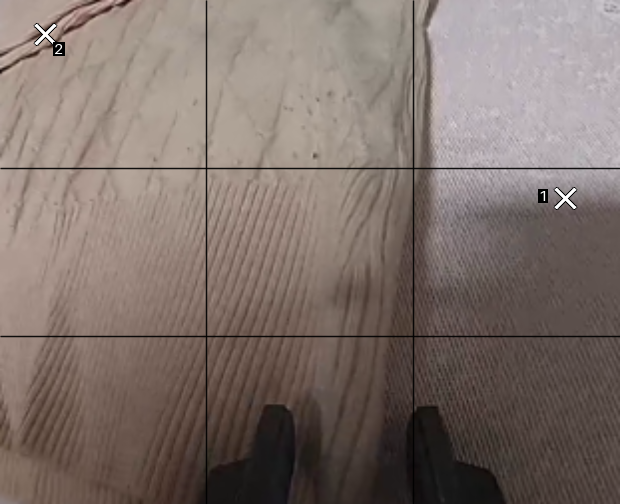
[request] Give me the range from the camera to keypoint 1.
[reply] 139 mm.
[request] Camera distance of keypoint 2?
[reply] 346 mm.
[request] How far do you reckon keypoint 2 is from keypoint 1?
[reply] 374 mm.
